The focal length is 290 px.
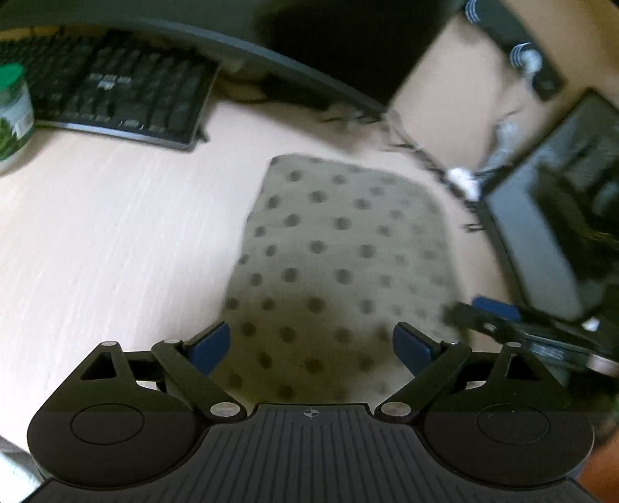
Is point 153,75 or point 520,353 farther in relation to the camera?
point 153,75

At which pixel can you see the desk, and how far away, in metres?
(96, 240), 0.160 metres

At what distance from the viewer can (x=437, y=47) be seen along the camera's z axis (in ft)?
1.235

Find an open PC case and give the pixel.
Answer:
[549, 232]

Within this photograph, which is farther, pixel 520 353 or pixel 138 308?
pixel 138 308

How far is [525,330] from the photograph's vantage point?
0.563 feet

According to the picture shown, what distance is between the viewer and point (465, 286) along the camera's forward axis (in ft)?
1.194

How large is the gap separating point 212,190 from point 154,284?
10.1cm

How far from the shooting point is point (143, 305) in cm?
15.8

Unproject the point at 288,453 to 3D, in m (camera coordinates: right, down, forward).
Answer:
(-0.005, 0.040, 0.047)

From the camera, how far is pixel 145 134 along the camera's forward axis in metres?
0.214

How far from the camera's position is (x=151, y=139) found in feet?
0.721

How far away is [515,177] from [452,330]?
0.438m

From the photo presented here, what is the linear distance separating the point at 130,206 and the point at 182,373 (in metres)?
0.169

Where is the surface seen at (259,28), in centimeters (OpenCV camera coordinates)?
(-5.0, -21.2, 21.0)

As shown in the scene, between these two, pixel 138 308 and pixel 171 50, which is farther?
pixel 171 50

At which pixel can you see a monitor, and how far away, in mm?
[270,45], 225 mm

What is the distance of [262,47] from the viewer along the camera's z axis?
8.87 inches

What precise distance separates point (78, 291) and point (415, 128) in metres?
0.577

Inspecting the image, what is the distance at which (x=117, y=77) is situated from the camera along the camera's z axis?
19.8 centimetres
